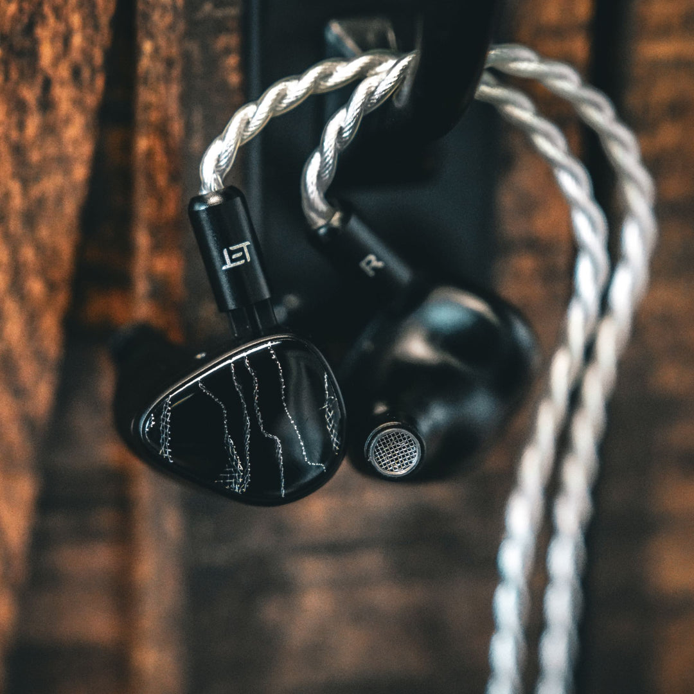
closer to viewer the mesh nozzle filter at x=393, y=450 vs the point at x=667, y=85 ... the mesh nozzle filter at x=393, y=450
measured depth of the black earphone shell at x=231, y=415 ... 0.073 m
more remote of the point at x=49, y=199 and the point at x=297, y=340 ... the point at x=49, y=199
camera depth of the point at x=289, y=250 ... 0.099 m
